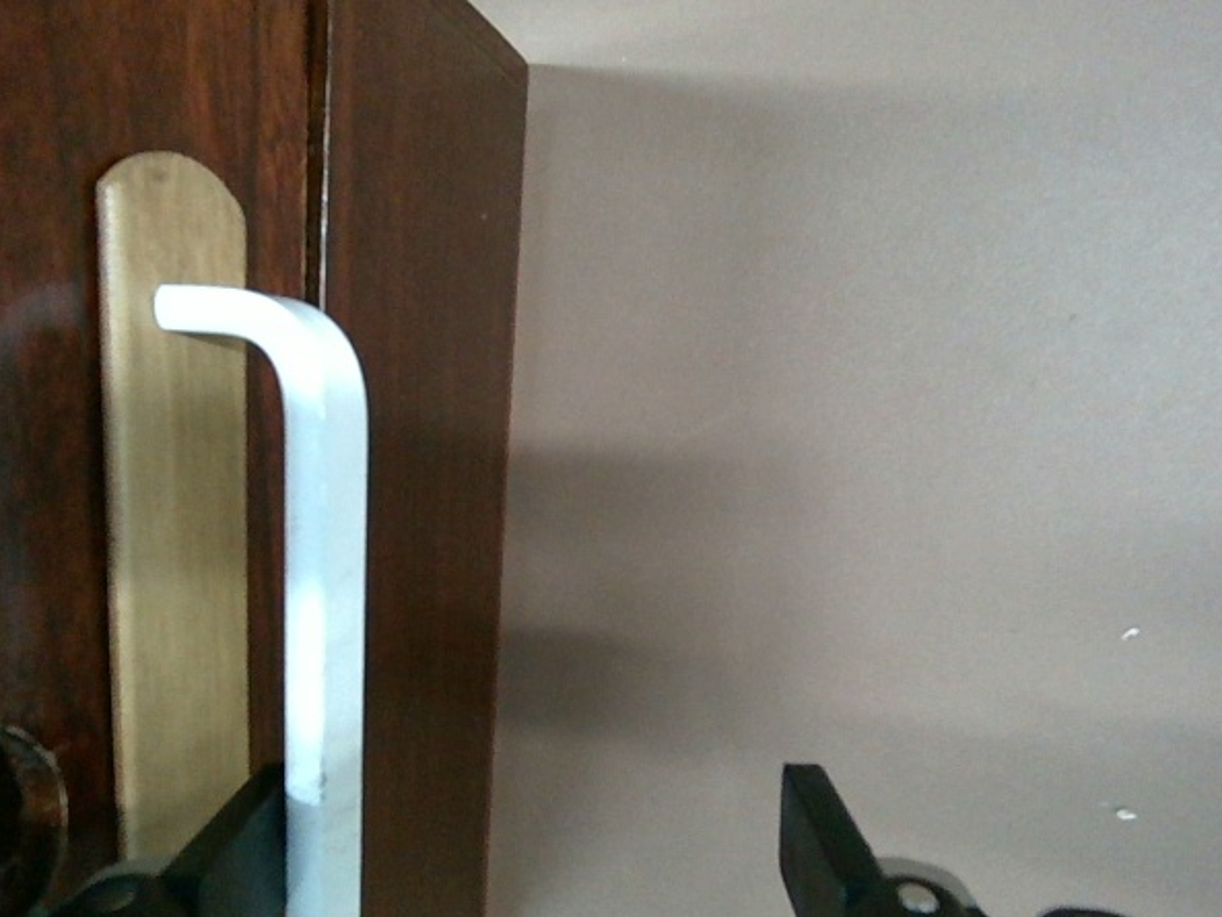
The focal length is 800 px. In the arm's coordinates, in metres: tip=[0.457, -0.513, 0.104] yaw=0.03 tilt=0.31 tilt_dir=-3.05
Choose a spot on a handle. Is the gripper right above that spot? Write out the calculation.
Handle: pixel (326, 421)
Going straight down, the gripper lands at: (670, 648)
Offset right in the image ≈ -0.019 m
Offset up in the image ≈ 0.080 m
Image right, in the arm's axes = (cos(yaw), sin(yaw)) = (cos(0.03), sin(0.03)) = (1.000, 0.030)
Image up, in the arm's axes = (-sin(yaw), cos(yaw)) = (-0.030, 1.000)
Move = offset right × image right + offset up × image up = -0.019 × (1.000, 0.030) + 0.080 × (-0.030, 1.000) = (-0.021, 0.079) m
Target = tip + move = (0.457, -0.513) + (-0.021, 0.079) = (0.436, -0.434) m
Distance to move = √((-0.021)² + 0.079²) = 0.082 m
Lined up (within 0.02 m)? 0.082 ≥ 0.02, so no
